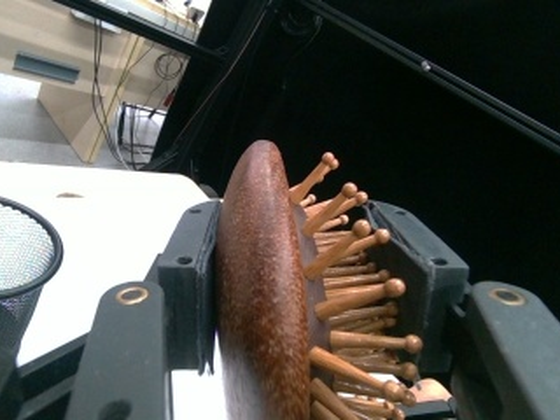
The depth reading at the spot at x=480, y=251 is 3.7 ft.
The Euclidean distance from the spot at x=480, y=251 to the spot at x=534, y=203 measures 0.6 ft.
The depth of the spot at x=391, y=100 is 4.1 ft.
